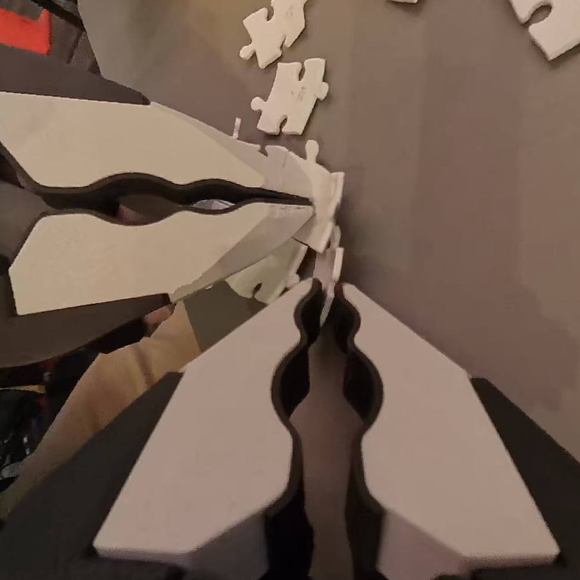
<question>Camera-wise, the surface at [360, 81] or the surface at [251, 111], which is closer?
A) the surface at [360, 81]
B) the surface at [251, 111]</question>
<answer>A) the surface at [360, 81]</answer>
<question>Need depth of the surface at [563, 115] from the camera.
A) 115mm
B) 183mm
C) 72mm
D) 45mm</question>
<answer>A) 115mm</answer>
<question>What is the depth value of the surface at [243, 130]?
A) 216mm
B) 324mm
C) 144mm</question>
<answer>A) 216mm</answer>
<question>The surface at [28, 15] is further than the surface at [483, 408] by how much?
A) 1022mm
B) 3559mm
C) 1907mm</question>
<answer>B) 3559mm</answer>
<question>Give me the depth of the surface at [190, 479].
A) 39mm
B) 73mm</question>
<answer>B) 73mm</answer>
